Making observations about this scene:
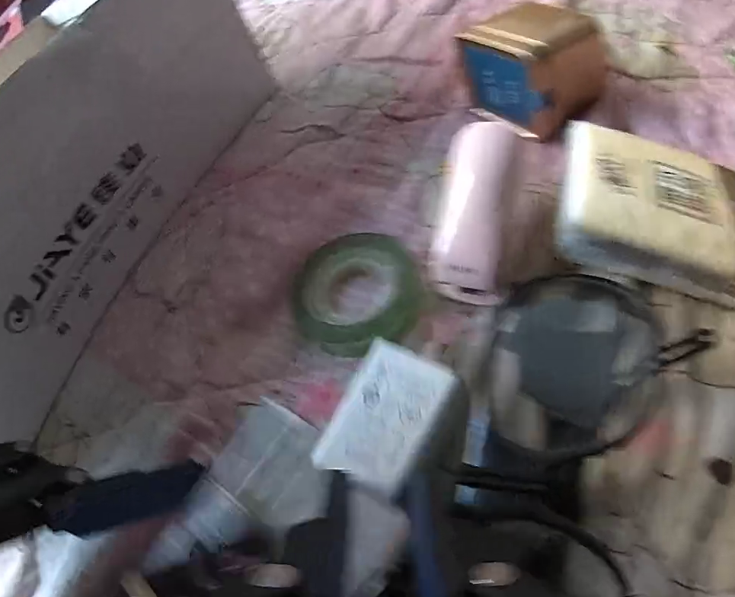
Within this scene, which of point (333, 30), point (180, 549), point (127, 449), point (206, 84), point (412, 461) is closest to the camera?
point (412, 461)

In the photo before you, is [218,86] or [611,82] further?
[218,86]

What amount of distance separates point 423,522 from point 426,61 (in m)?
0.250

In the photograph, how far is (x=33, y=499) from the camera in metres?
0.112

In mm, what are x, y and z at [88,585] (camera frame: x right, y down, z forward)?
(-114, 111, 138)

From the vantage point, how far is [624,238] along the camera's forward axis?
129 mm

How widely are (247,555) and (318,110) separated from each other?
0.730 feet

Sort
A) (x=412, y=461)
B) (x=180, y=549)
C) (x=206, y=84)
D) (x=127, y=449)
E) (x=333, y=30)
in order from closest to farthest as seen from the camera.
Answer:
(x=412, y=461)
(x=180, y=549)
(x=127, y=449)
(x=206, y=84)
(x=333, y=30)

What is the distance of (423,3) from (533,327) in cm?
28.1

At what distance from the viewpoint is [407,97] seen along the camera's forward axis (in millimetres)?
236

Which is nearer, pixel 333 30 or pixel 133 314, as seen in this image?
pixel 133 314

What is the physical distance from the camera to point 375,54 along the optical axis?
270 millimetres

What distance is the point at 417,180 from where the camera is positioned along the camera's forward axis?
0.199m

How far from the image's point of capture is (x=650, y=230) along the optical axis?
12.6 centimetres

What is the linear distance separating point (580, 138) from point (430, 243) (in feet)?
0.230

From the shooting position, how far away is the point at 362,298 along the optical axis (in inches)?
6.85

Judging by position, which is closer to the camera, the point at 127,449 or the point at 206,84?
the point at 127,449

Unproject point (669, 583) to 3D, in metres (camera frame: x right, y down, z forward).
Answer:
(0.087, 0.078, 0.095)

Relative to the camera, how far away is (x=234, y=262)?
0.203 metres

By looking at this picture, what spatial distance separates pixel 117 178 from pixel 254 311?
0.330ft

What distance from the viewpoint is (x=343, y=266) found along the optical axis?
0.184m

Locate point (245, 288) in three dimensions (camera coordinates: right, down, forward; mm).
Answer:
(-51, -5, 193)

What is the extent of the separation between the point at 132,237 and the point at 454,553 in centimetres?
21.4
